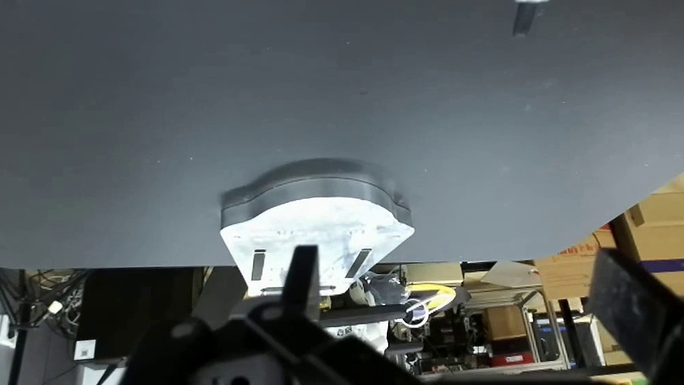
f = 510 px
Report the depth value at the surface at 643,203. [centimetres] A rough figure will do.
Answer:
The surface at 643,203 sits about 243 cm away.
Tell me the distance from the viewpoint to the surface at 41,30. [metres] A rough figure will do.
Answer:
About 0.28 m from the camera.
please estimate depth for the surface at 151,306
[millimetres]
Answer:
Roughly 2315 mm from the viewpoint.
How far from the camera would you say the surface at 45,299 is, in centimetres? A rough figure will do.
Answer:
The camera is 220 cm from the surface at 45,299.
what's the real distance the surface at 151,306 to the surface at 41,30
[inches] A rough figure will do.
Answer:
~88 in
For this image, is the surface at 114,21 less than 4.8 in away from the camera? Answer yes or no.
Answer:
no
